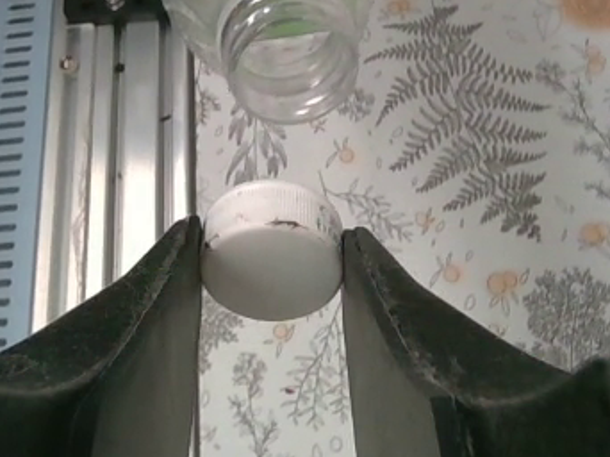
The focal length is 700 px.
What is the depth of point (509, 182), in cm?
39.6
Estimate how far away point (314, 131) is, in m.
0.418
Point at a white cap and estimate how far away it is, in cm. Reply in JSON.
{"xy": [272, 250], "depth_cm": 13.4}
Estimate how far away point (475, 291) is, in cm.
37.4
